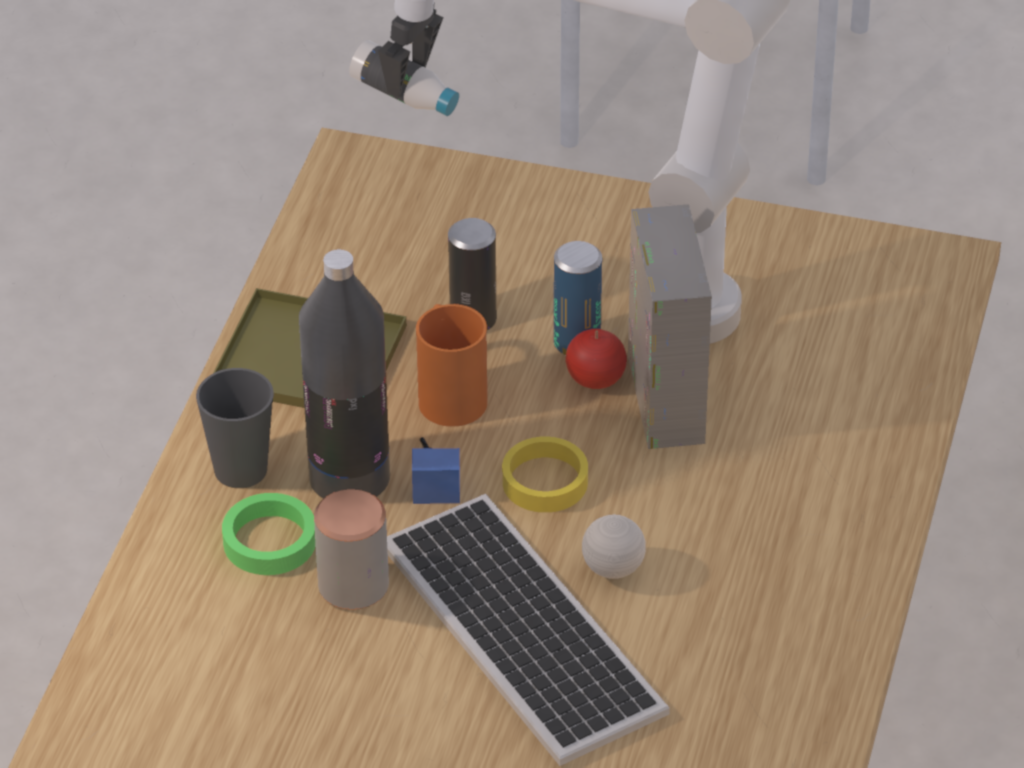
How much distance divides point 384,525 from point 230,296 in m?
1.545

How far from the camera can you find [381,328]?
3663mm

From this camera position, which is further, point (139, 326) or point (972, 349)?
point (139, 326)

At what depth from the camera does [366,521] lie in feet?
11.891

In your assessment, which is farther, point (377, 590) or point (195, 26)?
point (195, 26)

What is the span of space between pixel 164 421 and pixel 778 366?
126.0 cm

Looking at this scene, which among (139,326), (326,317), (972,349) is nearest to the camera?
(326,317)

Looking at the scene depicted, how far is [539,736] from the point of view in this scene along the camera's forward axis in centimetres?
354.5

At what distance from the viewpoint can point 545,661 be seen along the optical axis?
3.608 meters

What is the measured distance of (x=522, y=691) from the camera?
3.578 meters

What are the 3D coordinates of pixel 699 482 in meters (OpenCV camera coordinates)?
(0.202, 0.106, 3.819)

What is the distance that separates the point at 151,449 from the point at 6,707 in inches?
19.58

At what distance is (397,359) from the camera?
396.4cm

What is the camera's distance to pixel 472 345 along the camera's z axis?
381.5 cm

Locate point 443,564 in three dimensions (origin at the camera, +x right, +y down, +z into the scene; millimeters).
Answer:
(-72, 189, 3708)

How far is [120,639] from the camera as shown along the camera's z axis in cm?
365.6

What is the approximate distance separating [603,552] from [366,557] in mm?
247
